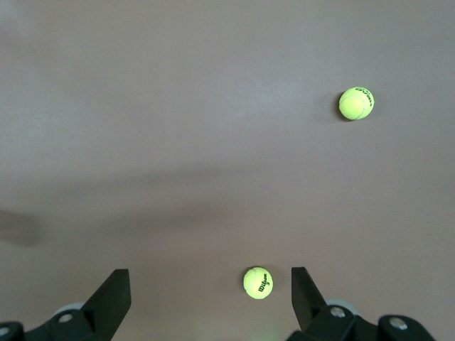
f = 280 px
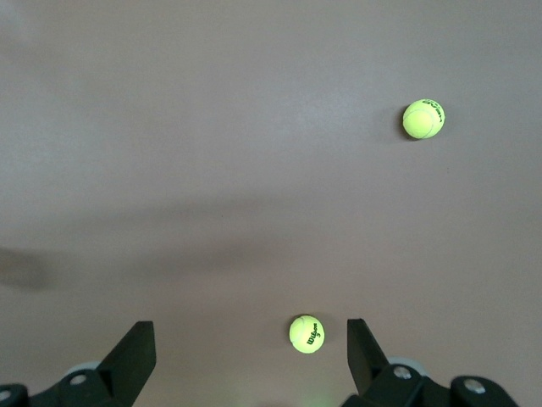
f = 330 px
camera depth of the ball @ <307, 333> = 61 cm
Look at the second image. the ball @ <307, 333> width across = 7 cm
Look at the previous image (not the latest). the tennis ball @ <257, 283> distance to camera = 61 cm
